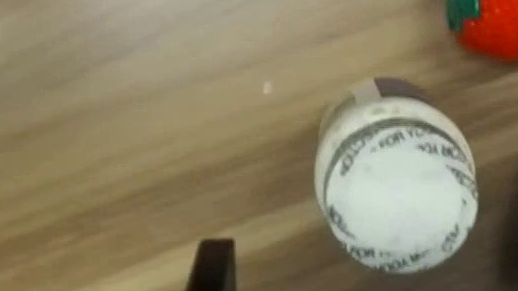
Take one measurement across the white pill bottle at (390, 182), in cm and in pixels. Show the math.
Actual size ≈ 4.4 cm
Opposite edges: (333, 233), (456, 125)
Size in pixels = sqrt((456 - 333)^2 + (233 - 125)^2) = 164 px
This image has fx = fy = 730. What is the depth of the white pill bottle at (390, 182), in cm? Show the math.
Distance from the camera = focal length * actual size / size in pixels = 730 * 4.4 / 164 = 19.6 cm
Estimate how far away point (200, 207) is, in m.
0.281
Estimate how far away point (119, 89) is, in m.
0.272
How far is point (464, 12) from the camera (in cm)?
23.0
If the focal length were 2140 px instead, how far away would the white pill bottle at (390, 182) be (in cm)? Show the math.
Distance from the camera = focal length * actual size / size in pixels = 2140 * 4.4 / 164 = 57.4 cm
